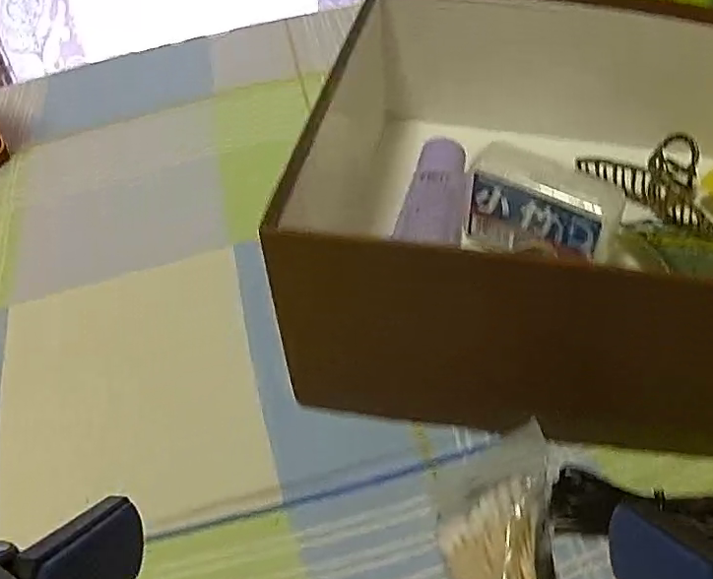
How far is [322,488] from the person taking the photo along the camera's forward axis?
32.5cm

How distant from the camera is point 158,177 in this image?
1.587 feet

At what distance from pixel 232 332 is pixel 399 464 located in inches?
4.69

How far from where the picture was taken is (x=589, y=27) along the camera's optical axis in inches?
16.49

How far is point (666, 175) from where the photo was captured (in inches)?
16.84

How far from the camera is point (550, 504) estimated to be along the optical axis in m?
0.291

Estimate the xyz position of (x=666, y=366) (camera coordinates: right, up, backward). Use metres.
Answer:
(0.124, -0.030, -0.275)

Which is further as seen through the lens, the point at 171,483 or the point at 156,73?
the point at 156,73

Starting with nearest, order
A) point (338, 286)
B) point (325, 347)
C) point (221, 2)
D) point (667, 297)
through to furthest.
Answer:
point (667, 297) < point (338, 286) < point (325, 347) < point (221, 2)

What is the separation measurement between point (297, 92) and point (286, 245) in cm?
30.5

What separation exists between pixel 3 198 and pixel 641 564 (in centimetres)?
49.1

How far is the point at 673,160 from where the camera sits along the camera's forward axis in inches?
18.32

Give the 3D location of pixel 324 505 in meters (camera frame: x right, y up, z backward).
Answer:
(-0.015, -0.097, -0.319)

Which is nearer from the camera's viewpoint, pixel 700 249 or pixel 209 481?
pixel 209 481

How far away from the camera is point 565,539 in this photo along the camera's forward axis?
0.299 meters

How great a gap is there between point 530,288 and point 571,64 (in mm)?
243

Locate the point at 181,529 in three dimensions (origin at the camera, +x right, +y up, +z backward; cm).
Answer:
(-8.0, -10.8, -31.3)

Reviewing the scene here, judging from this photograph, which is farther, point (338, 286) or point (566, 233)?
point (566, 233)

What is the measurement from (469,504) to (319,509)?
0.222ft

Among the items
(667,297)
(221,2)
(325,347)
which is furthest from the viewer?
(221,2)

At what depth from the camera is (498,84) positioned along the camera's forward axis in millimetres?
465

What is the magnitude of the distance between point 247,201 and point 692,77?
297 millimetres

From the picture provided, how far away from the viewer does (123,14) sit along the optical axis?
1399 millimetres
